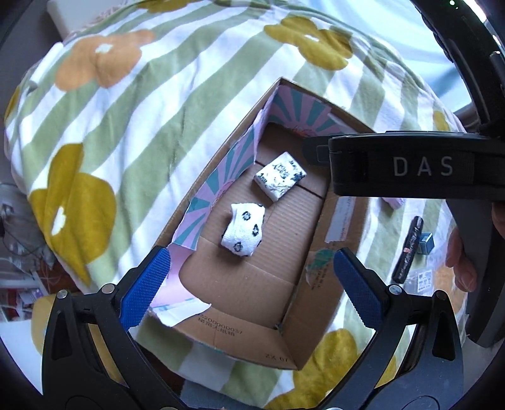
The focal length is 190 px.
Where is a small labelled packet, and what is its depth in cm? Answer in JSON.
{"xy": [283, 172], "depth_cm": 27.1}
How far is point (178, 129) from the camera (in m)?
0.287
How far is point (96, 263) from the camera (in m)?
0.190
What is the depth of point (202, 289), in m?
0.221
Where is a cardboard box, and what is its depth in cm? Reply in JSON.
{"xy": [274, 301], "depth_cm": 23.1}
